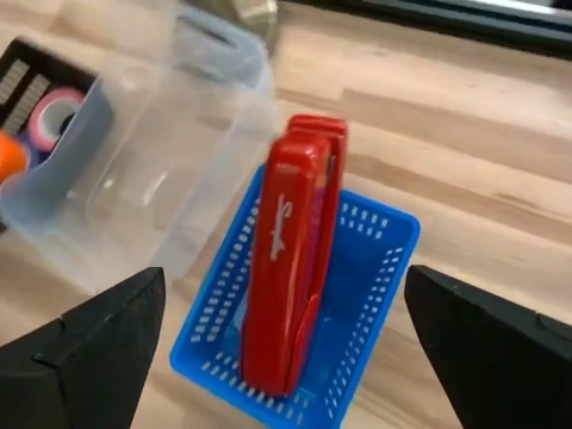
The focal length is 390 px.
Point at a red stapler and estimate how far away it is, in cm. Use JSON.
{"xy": [308, 155], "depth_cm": 19.8}
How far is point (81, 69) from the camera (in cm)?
33.1
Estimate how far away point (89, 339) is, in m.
0.067
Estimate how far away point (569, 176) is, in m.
0.280
